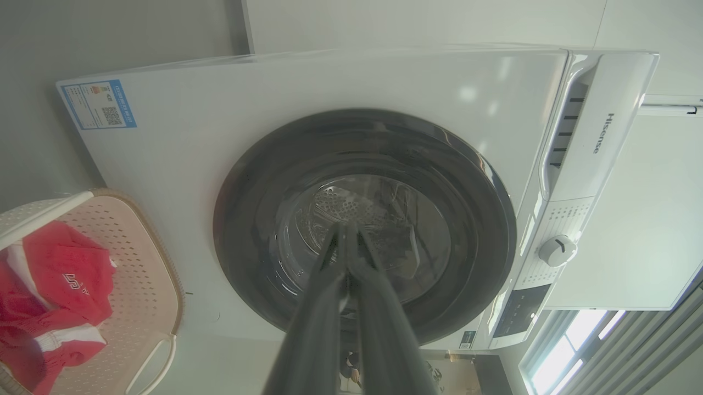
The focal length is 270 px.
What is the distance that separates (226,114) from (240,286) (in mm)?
294

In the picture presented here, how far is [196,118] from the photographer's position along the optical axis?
38.3 cm

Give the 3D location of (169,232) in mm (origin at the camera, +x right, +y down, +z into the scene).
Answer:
(-354, 39, 506)

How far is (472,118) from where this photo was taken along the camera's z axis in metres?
0.355

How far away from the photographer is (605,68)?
1.050 ft

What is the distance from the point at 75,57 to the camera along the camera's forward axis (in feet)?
1.406

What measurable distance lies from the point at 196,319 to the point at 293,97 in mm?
607

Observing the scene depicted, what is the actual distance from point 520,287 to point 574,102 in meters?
0.347

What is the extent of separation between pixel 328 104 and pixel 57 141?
456mm

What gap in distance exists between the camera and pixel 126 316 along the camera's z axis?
0.490 metres

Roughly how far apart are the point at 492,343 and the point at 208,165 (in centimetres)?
69.8

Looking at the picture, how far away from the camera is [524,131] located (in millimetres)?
365

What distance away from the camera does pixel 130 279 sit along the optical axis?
474 mm

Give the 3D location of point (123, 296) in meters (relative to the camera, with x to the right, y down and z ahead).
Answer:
(-0.434, 0.157, 0.486)

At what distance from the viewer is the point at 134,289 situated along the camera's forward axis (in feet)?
1.585

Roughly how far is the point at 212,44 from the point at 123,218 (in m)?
0.692

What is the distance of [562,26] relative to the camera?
787 millimetres

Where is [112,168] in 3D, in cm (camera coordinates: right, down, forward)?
(-41.7, -7.5, 44.5)

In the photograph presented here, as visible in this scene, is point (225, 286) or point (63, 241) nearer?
point (63, 241)

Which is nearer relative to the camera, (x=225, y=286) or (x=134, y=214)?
(x=134, y=214)

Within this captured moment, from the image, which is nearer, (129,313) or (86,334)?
(86,334)
